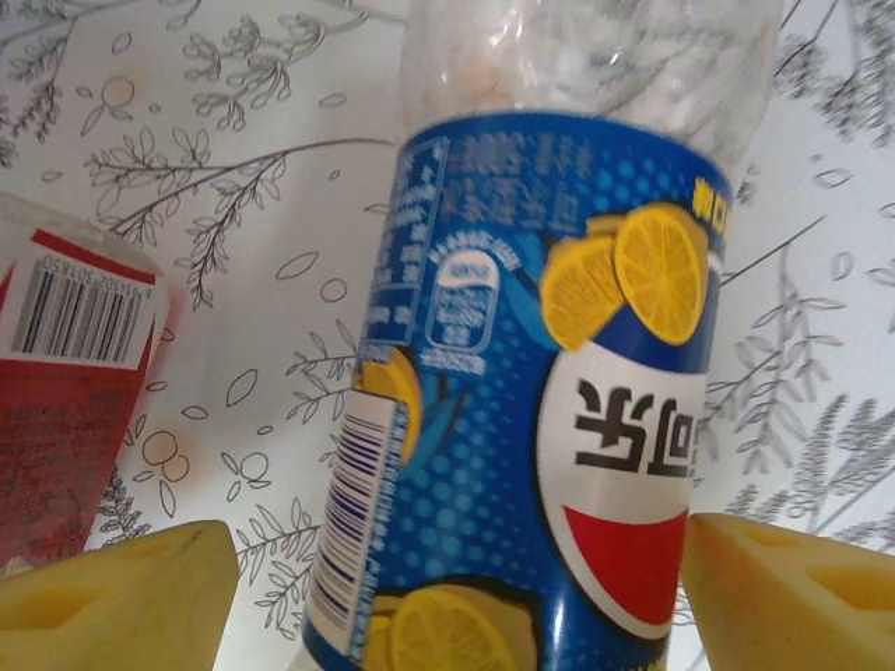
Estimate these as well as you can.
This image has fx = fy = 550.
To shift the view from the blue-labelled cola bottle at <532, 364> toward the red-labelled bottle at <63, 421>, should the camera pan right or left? Left.
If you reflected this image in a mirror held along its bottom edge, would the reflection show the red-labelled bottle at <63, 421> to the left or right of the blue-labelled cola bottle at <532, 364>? Left.
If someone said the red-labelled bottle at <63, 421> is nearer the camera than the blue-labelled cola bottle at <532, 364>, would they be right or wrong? Wrong.
